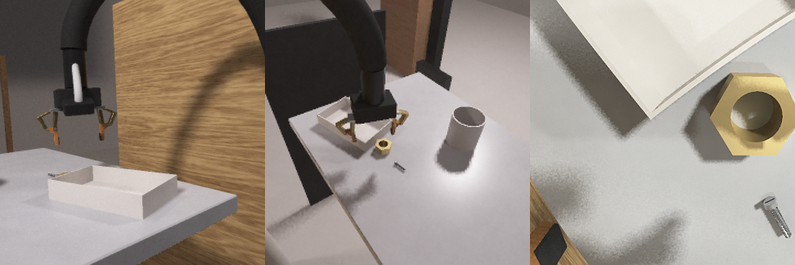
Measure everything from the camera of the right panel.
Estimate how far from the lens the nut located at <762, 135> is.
0.12 meters

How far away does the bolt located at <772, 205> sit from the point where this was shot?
0.14 meters

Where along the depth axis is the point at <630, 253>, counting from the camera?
0.18 meters

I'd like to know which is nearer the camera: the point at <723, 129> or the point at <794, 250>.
The point at <723, 129>

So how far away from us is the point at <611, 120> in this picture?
0.15 meters

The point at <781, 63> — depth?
0.12 meters

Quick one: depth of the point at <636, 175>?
0.16 meters

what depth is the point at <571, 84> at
0.15 meters

